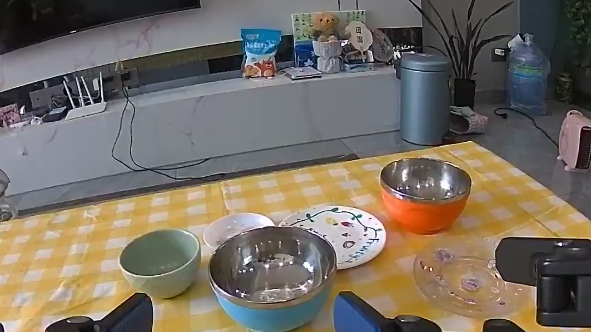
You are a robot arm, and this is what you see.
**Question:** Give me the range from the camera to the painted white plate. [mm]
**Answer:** Somewhere near 539 mm.

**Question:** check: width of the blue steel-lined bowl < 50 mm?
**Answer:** Nope.

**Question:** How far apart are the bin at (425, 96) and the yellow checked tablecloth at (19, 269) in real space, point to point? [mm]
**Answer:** It's about 1698 mm.

